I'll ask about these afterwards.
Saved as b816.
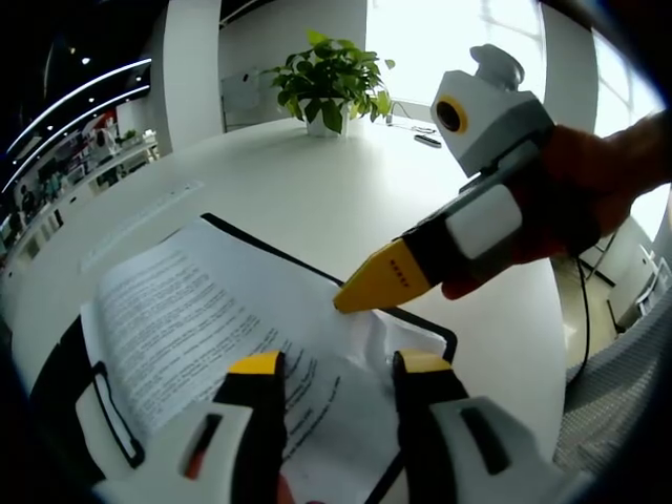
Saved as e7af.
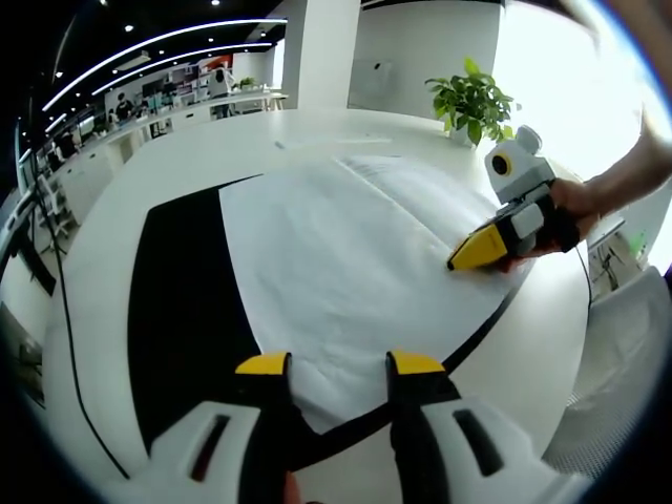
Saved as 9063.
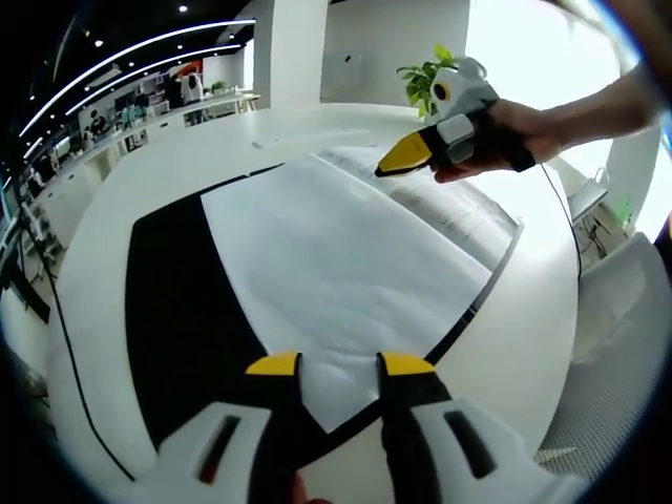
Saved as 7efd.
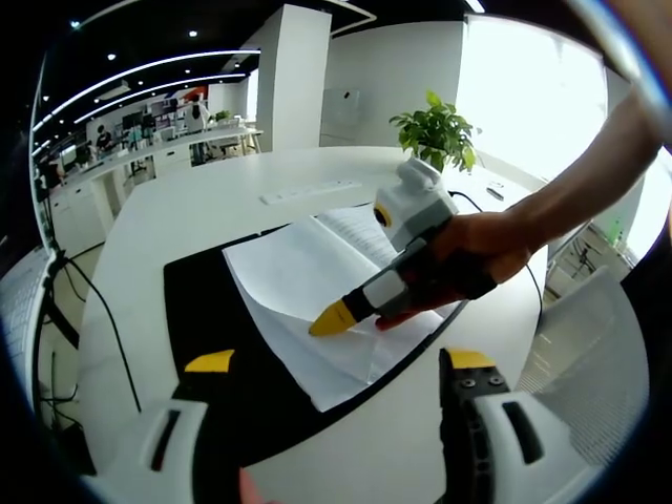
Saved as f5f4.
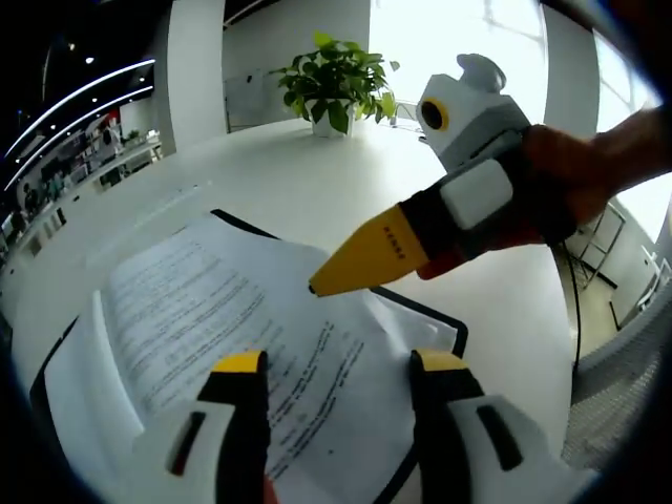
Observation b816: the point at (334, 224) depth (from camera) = 10 in
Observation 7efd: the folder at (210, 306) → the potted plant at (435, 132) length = 36 in
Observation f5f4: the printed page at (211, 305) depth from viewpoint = 6 in
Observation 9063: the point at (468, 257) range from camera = 7 in
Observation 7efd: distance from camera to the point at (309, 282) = 11 in
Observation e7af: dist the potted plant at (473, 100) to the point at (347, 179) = 28 in
